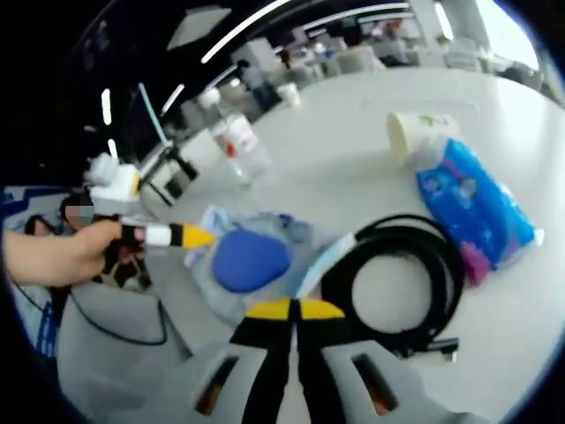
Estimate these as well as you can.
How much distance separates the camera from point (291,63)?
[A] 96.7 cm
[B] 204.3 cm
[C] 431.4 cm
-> B
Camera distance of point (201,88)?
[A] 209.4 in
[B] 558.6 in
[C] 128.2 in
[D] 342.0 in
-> C
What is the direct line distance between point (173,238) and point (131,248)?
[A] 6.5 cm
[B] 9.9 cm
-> A
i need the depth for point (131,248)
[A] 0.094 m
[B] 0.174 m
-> B
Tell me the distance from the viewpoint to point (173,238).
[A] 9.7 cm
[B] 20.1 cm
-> B
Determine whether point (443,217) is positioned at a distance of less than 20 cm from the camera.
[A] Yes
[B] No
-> A
